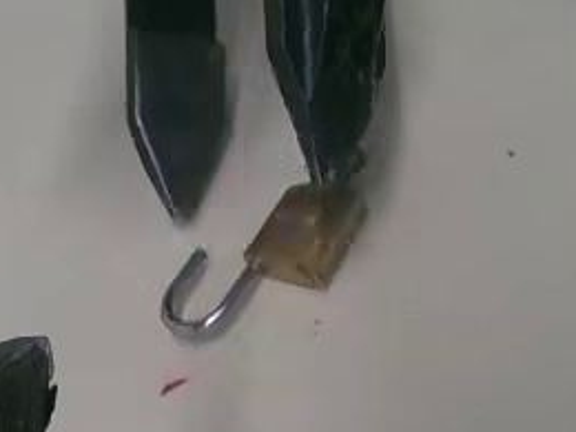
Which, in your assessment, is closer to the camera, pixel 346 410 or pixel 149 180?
pixel 346 410

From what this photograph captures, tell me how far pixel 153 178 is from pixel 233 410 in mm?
71

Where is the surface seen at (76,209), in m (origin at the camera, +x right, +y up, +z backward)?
(-0.061, 0.002, -0.252)

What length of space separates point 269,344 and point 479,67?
89mm

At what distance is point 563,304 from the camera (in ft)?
0.551

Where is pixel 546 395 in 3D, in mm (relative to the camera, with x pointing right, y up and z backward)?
(47, -33, -157)

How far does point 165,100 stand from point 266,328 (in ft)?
0.231

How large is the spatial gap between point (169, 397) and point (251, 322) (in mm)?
25

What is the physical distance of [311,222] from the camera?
20.1 cm

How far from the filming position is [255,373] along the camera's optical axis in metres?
0.188

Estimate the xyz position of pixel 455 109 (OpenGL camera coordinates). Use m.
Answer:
(0.041, 0.026, -0.216)

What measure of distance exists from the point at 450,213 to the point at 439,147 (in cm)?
2.2

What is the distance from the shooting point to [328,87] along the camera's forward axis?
0.178m

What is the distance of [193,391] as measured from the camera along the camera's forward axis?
0.192 meters

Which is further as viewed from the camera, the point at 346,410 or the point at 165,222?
the point at 165,222

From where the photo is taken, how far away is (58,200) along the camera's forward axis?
258 millimetres

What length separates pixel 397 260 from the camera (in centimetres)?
19.2

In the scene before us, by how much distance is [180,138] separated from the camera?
0.231 meters

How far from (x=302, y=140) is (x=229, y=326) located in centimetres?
4.8

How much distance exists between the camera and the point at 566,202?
7.22 inches
